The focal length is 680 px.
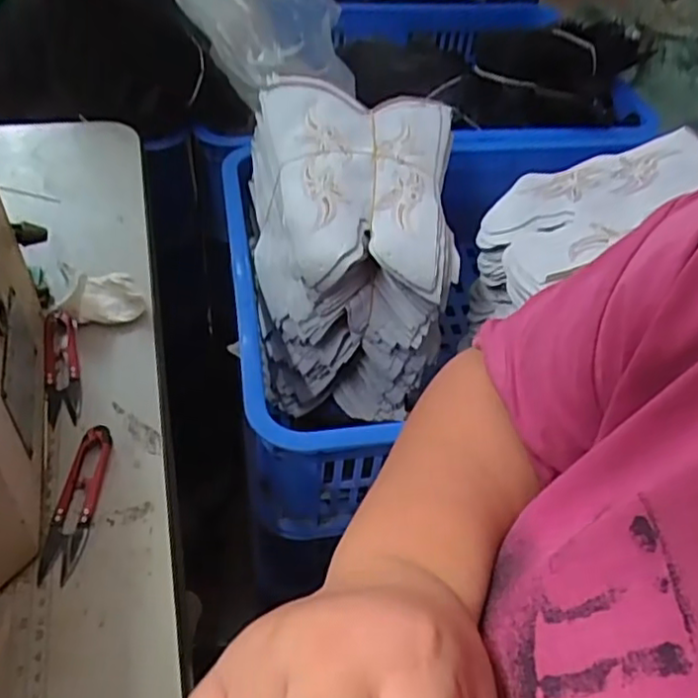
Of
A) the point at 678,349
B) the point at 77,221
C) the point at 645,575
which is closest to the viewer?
the point at 645,575

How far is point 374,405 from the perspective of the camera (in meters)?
0.692

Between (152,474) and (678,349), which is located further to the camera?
(152,474)

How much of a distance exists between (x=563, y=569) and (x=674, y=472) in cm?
5.0

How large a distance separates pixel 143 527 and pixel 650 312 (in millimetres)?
310

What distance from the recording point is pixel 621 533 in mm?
227

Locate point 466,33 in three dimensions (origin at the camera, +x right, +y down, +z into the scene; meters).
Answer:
(0.207, -0.559, 1.203)

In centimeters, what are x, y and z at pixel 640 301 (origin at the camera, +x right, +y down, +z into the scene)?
(11.1, -1.8, 25.9)

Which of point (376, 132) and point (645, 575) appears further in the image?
point (376, 132)

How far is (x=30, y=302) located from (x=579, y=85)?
2.489ft

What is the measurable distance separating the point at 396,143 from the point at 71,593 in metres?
0.473

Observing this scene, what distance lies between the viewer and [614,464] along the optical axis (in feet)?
0.814

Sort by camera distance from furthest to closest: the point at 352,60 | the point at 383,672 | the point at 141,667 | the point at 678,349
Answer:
1. the point at 352,60
2. the point at 141,667
3. the point at 678,349
4. the point at 383,672

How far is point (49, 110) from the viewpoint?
0.872 metres

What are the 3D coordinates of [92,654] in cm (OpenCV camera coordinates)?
(-13.6, 16.3, 36.1)

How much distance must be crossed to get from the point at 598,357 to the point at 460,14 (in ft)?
3.505

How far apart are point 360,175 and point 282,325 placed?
6.01 inches

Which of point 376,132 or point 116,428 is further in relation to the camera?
point 376,132

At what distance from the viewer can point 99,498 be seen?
1.375 ft

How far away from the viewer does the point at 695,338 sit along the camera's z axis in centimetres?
23.5

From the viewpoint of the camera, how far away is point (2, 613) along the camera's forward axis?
0.373 m

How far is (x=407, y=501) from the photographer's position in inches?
11.48

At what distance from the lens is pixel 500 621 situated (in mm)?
244
